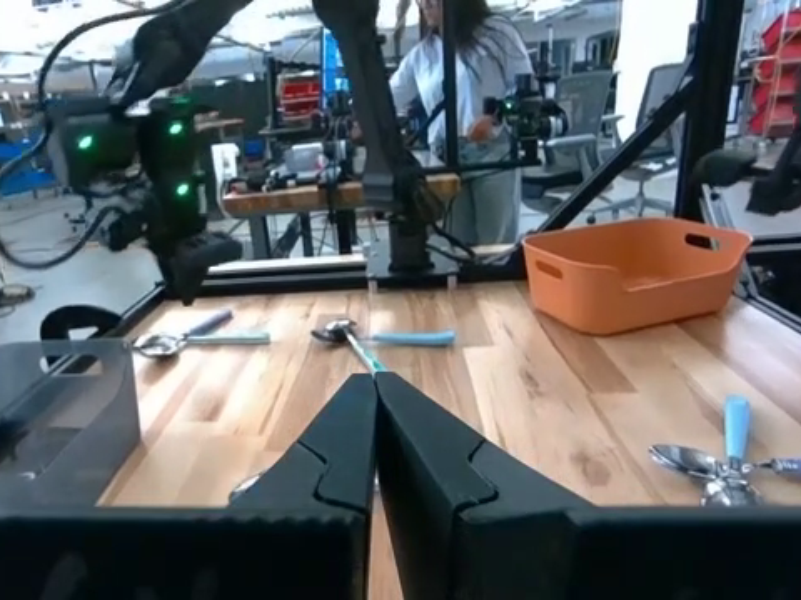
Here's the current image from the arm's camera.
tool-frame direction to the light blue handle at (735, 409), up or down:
down
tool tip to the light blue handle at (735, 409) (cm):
40
